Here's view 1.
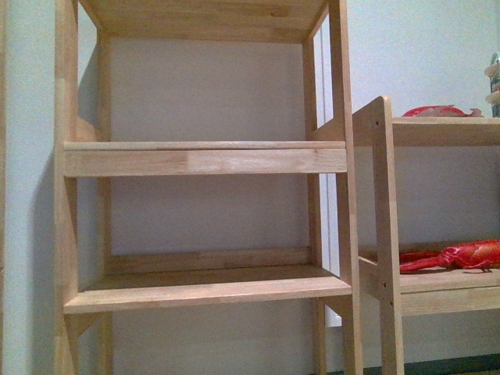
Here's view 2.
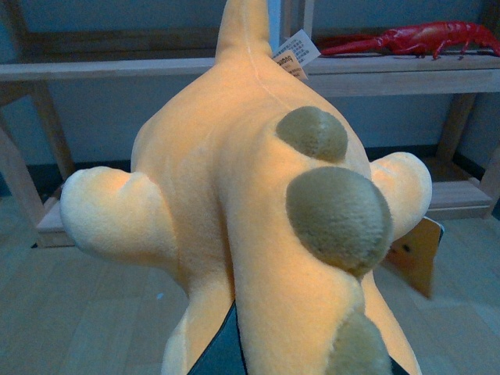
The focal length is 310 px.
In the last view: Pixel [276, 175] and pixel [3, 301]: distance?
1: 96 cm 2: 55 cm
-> 1: 96 cm
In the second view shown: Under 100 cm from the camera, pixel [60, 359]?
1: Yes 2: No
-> 1: Yes
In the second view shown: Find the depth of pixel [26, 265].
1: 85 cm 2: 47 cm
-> 1: 85 cm
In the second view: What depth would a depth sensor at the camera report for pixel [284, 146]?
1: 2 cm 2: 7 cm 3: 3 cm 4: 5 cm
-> 2: 7 cm
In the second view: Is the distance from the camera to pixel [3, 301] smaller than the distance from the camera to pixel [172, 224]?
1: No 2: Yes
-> 1: No
